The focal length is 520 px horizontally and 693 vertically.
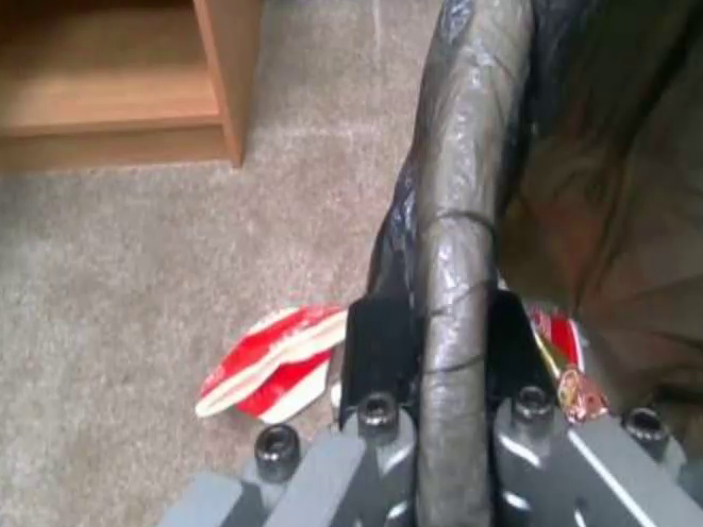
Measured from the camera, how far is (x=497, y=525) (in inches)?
4.03

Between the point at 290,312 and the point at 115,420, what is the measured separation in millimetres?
202

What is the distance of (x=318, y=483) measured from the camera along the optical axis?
0.280 feet

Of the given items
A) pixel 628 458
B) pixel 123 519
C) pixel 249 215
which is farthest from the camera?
pixel 249 215

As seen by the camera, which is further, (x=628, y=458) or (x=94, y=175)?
(x=94, y=175)

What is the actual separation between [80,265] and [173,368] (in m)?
0.177

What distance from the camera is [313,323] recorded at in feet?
1.774

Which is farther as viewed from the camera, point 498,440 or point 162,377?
point 162,377

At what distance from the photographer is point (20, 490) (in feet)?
1.749

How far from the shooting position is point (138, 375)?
0.587 m

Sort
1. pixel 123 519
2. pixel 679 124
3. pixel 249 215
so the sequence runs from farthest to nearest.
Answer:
pixel 249 215 → pixel 123 519 → pixel 679 124

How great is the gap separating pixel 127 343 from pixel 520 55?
0.579 metres

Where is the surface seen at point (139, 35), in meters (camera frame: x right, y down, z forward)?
(-0.306, -0.248, 0.770)

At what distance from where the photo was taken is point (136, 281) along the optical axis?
2.116ft

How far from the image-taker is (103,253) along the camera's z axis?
66.6 centimetres

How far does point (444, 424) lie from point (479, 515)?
1.4 centimetres

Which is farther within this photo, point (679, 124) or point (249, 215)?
point (249, 215)

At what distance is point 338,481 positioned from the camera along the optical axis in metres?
0.085

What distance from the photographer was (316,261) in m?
0.645

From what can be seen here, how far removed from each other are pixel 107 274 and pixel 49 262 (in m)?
0.079

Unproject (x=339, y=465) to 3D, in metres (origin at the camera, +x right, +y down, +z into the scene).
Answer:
(-0.002, 0.026, 0.089)

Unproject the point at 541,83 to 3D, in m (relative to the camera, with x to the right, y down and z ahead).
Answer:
(0.052, -0.037, 0.140)

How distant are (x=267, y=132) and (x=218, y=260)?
0.573 feet
